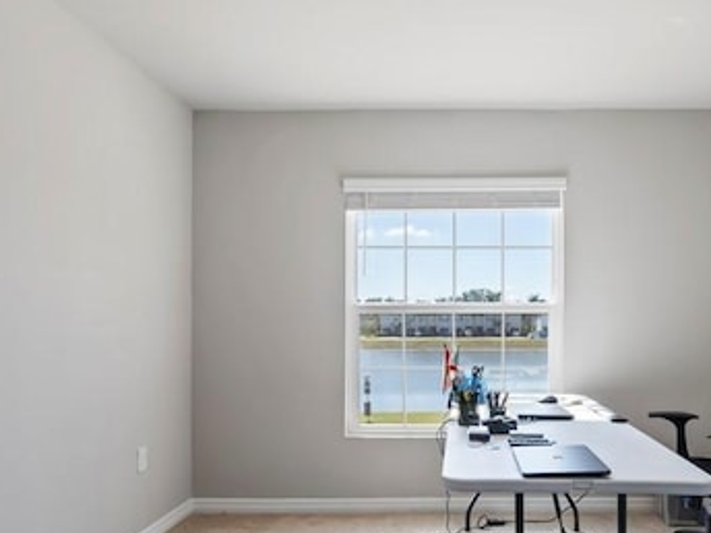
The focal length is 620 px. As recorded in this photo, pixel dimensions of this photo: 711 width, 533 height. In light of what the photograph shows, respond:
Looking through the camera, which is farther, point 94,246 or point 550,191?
point 550,191

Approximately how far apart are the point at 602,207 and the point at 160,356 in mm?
2740

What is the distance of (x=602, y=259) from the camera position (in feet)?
12.0

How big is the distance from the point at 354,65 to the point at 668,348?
2457 millimetres

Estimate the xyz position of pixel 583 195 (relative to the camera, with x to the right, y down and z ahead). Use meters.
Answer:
(1.42, -0.44, 3.69)

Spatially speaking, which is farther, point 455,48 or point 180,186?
point 180,186

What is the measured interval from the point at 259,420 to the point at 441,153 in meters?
2.00

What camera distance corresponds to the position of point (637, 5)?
2.48m

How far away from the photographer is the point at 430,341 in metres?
3.85

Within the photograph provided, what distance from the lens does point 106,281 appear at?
10.3 ft

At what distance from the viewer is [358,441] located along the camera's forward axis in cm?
382

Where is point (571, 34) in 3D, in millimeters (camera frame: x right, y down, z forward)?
(992, -1056, 2765)

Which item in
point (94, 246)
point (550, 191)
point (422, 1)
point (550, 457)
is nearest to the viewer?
point (550, 457)

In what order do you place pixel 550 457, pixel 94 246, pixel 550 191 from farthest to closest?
pixel 550 191, pixel 94 246, pixel 550 457

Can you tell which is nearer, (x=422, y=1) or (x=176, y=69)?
(x=422, y=1)

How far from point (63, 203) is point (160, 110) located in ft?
3.44

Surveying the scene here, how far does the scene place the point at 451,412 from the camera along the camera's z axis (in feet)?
9.31

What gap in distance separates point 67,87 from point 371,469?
2.56 meters

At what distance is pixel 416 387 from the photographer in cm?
385

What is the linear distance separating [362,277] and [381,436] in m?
1.00

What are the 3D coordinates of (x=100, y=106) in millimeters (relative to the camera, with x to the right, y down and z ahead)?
(-1152, -732, 3149)

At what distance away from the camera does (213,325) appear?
400cm

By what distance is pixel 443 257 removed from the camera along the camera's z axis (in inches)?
153
